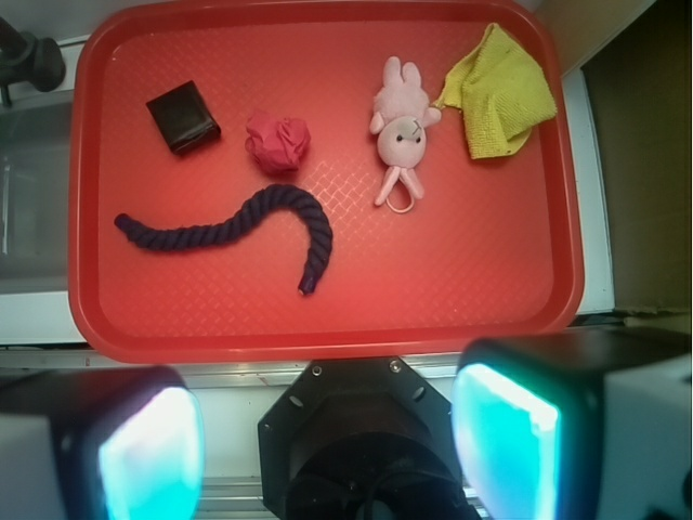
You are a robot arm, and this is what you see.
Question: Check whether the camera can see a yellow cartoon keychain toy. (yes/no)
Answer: no

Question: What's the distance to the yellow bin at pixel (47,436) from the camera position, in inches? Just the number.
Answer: not in frame

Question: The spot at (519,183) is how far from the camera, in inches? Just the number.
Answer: 11.7

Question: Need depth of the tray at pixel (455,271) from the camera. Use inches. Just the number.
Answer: 11.4

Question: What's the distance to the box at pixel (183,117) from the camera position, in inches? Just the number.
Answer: 10.8

